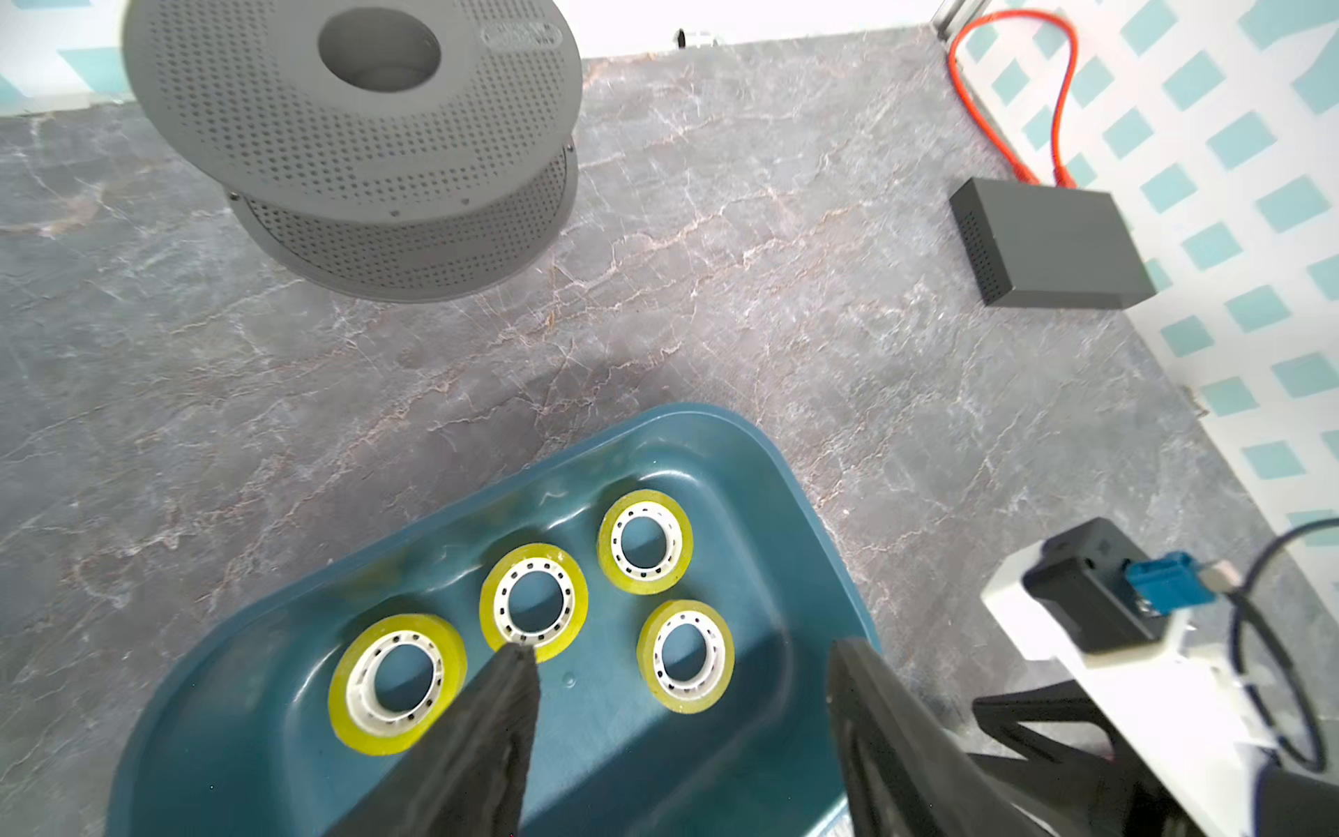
**Question:** Listing the yellow roll at (x=644, y=503) and the grey spool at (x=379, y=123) by position from left to right, someone accidentally reversed the order. Which ended up last, the yellow roll at (x=644, y=503) or the grey spool?
**Answer:** the grey spool

**Question:** Which side of the grey spool is the yellow roll at (x=644, y=503) on, left or right?
**Answer:** right

